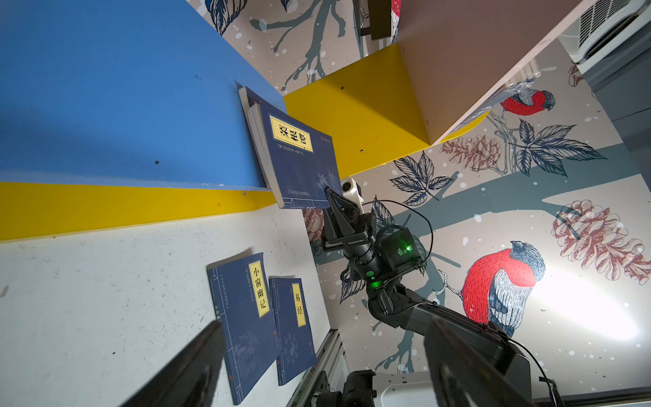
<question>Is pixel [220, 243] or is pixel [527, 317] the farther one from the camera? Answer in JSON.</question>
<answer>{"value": "pixel [527, 317]"}</answer>
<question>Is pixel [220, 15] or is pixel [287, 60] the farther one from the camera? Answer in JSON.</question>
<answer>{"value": "pixel [287, 60]"}</answer>
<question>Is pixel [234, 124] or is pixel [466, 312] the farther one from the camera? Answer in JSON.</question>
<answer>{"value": "pixel [466, 312]"}</answer>
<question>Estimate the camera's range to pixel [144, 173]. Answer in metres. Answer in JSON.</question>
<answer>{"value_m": 0.150}</answer>
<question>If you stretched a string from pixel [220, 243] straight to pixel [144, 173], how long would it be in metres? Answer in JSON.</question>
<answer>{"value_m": 0.272}</answer>
